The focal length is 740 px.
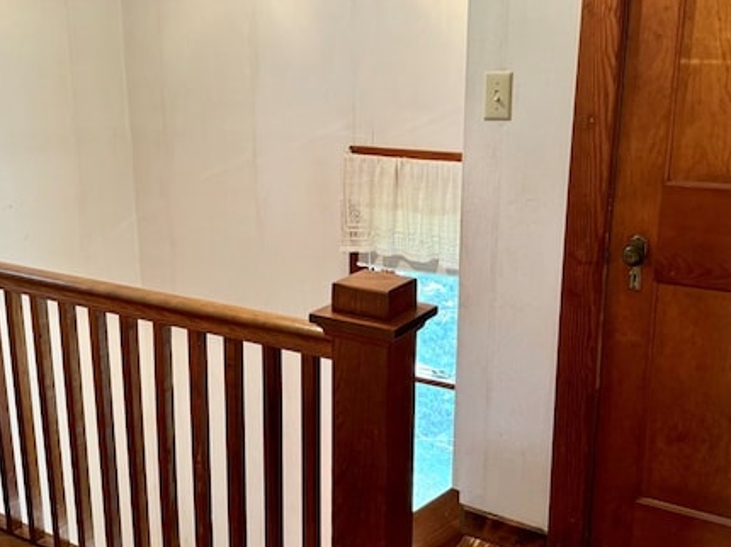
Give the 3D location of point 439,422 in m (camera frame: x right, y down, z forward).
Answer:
(0.32, 0.64, 3.17)

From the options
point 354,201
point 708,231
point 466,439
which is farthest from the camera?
point 354,201

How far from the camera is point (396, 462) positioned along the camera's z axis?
1.41 metres

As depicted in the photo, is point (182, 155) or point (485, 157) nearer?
point (485, 157)

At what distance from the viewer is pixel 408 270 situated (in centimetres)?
305

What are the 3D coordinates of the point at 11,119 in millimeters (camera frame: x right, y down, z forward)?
(-1456, -634, 3066)

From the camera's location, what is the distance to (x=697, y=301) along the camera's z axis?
1676mm

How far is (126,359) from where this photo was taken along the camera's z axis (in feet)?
5.75

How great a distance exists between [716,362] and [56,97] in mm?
2816

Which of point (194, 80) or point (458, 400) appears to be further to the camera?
point (194, 80)

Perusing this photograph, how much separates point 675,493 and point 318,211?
6.04 ft

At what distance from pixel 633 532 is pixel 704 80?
1.11 metres

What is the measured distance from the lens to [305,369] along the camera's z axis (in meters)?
1.52

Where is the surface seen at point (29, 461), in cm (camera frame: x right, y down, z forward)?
(-92, 52, 208)

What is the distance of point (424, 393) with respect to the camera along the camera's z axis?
3174mm

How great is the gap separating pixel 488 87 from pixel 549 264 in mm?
465

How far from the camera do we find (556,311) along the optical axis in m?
1.83

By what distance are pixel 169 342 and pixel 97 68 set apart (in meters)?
2.16

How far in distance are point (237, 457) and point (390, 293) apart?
23.3 inches

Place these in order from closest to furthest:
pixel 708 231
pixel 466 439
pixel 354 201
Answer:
pixel 708 231 < pixel 466 439 < pixel 354 201

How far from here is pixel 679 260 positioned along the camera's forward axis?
1.67m

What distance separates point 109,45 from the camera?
341cm

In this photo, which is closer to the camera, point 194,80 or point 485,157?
point 485,157
